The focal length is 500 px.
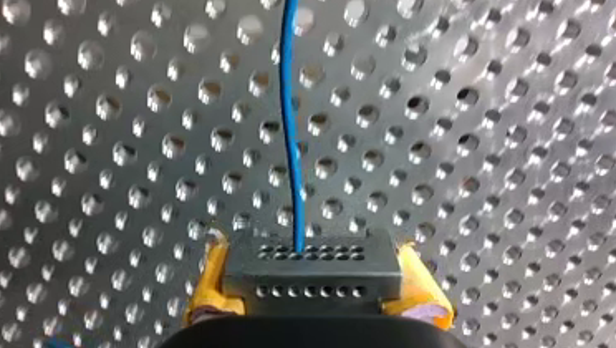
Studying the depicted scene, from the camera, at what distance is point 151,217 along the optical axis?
21.5 cm

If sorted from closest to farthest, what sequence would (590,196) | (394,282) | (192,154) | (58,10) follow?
(394,282) → (58,10) → (192,154) → (590,196)

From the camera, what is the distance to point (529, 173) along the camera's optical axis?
218mm

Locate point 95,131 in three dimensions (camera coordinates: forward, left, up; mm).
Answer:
(198, 84, 17)

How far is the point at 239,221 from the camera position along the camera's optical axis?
220 mm

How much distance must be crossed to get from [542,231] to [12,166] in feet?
0.760

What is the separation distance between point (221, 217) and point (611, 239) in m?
0.182

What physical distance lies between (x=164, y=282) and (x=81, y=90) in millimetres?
92

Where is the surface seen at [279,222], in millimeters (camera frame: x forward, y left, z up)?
(221, 13, -22)

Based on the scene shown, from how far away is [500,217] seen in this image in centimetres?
22.7

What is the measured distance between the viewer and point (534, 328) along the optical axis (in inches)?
10.06

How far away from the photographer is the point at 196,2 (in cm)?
18.3

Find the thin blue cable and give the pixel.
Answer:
[292,108]

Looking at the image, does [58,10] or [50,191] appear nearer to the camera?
[58,10]

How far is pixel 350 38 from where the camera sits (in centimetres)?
19.1

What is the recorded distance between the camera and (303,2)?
18.5cm

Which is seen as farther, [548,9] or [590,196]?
[590,196]

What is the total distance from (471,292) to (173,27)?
0.182 metres
